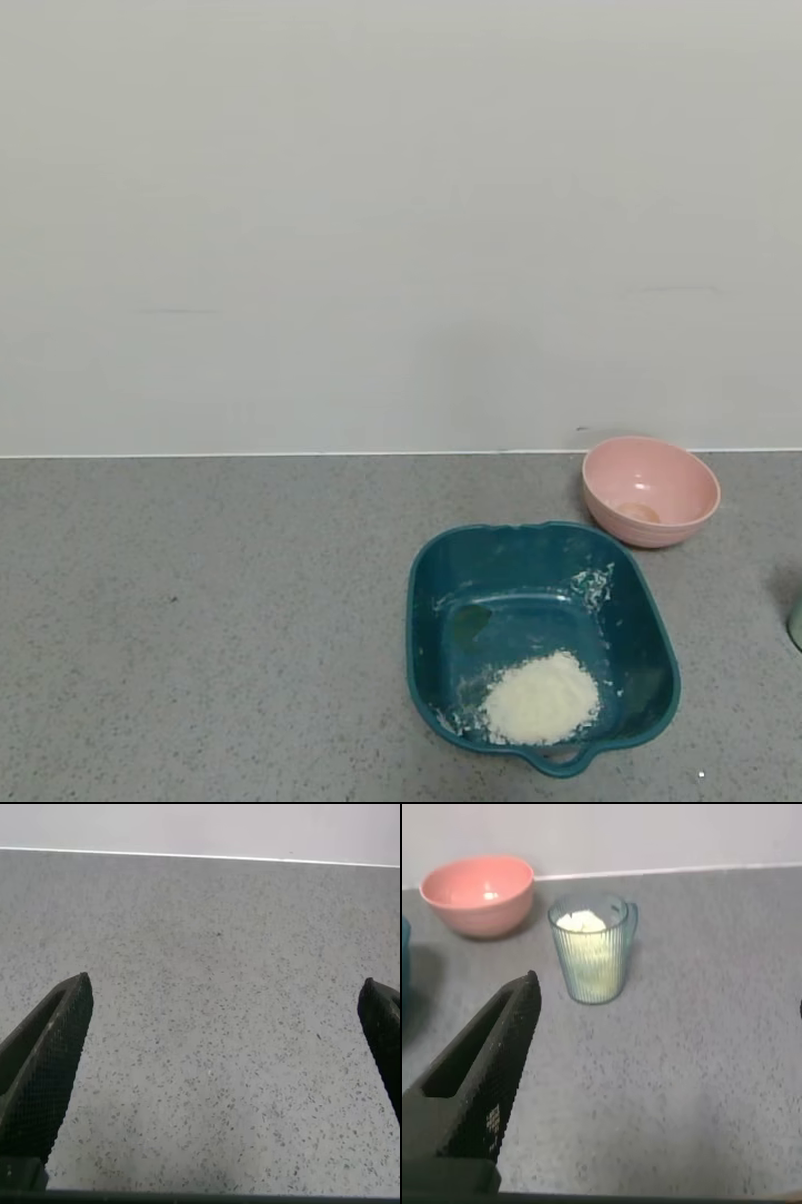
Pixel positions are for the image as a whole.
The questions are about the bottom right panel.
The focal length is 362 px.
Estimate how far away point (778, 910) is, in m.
0.583
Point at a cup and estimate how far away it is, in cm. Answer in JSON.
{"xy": [588, 951], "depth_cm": 36.4}
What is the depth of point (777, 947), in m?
0.514
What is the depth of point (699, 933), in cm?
53.4
